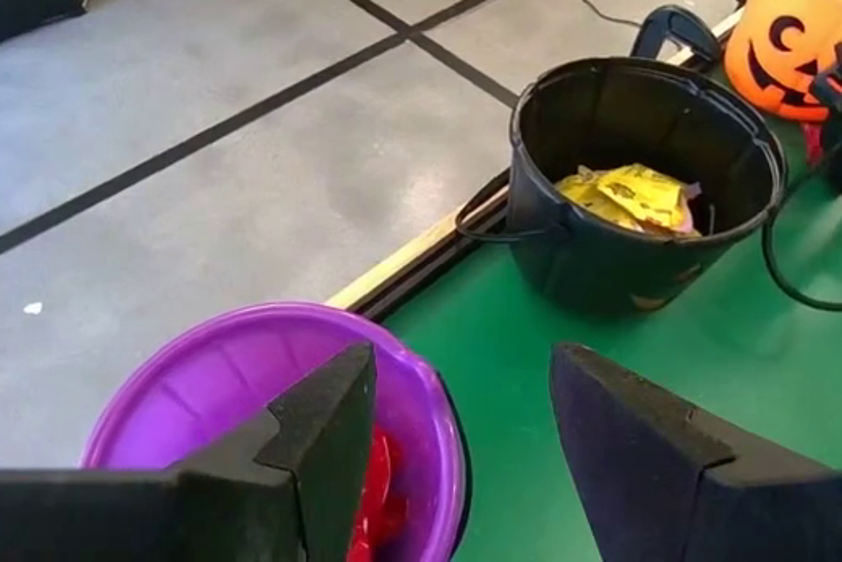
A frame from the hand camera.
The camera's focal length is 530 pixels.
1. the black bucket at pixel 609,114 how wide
14.6 centimetres
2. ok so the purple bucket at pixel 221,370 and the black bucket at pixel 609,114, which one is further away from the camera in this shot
the black bucket
